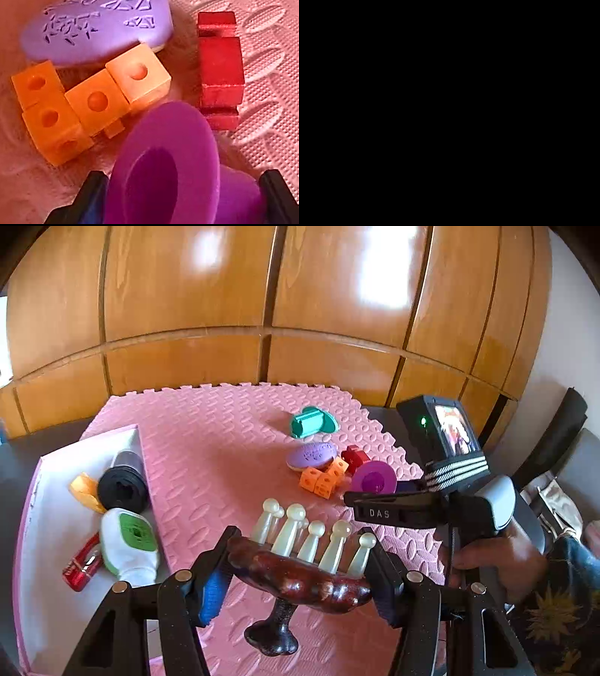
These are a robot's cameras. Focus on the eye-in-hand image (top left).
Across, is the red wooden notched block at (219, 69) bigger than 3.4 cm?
no

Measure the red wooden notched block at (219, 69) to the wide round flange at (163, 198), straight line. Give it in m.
Somewhere around 0.048 m.

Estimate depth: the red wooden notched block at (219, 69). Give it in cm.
Somewhere near 11.6 cm.

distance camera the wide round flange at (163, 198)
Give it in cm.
Looks like 9.7 cm.

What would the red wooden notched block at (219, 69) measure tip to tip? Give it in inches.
That's around 1.9 in.

